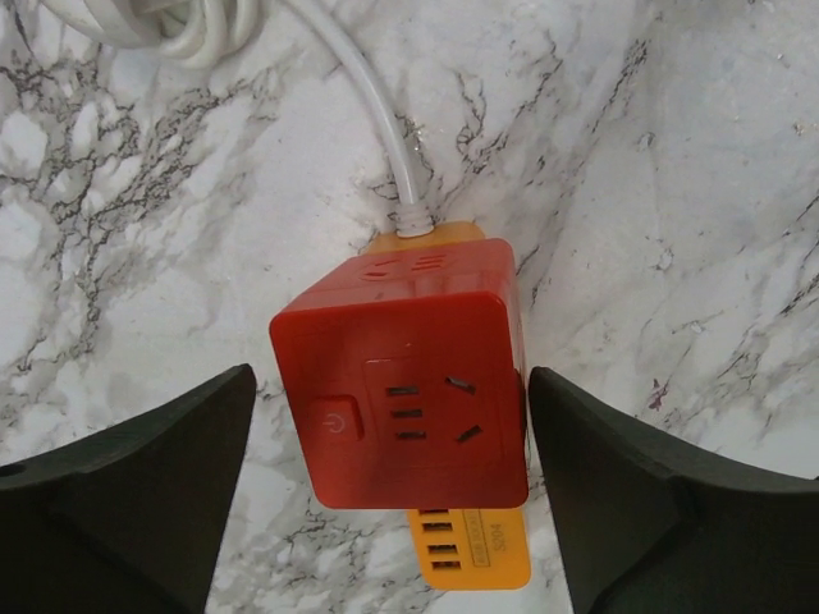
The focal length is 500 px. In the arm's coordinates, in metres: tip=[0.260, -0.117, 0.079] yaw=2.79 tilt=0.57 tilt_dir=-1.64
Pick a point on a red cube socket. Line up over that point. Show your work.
Red cube socket: pixel (410, 397)
Spot straight below the gripper: (391, 376)
Offset right in the picture ≈ 0.010 m
Offset up in the picture ≈ 0.007 m (measured parallel to the ground, though from here the point appears below the landing spot)
Picture right, in the arm's axes = (cos(yaw), sin(yaw)) = (cos(2.79), sin(2.79)) = (-0.939, 0.344)
Picture up, in the arm's axes = (-sin(yaw), cos(yaw)) = (-0.344, -0.939)
Move = offset right · picture right + offset up · picture up = 0.010 · (-0.939, 0.344) + 0.007 · (-0.344, -0.939) = (-0.012, -0.003) m
Goal = tip + move = (0.260, -0.117) + (-0.012, -0.003) = (0.248, -0.120) m
Length of the move = √((-0.012)² + (-0.003)²) = 0.012 m
Already lined up (within 0.02 m)? 0.012 < 0.02, so yes
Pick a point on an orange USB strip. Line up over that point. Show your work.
Orange USB strip: pixel (476, 550)
Spot straight below the gripper: (391, 376)
Offset right in the picture ≈ 0.027 m
Offset up in the picture ≈ -0.100 m
Picture right, in the arm's axes = (cos(yaw), sin(yaw)) = (cos(2.79), sin(2.79)) = (-0.939, 0.344)
Picture up, in the arm's axes = (-sin(yaw), cos(yaw)) = (-0.344, -0.939)
Move = offset right · picture right + offset up · picture up = 0.027 · (-0.939, 0.344) + (-0.100) · (-0.344, -0.939) = (0.009, 0.103) m
Goal = tip + move = (0.260, -0.117) + (0.009, 0.103) = (0.269, -0.014) m
Length of the move = √(0.009² + 0.103²) = 0.103 m
Already lined up (within 0.02 m)? 0.103 ≥ 0.02, so no
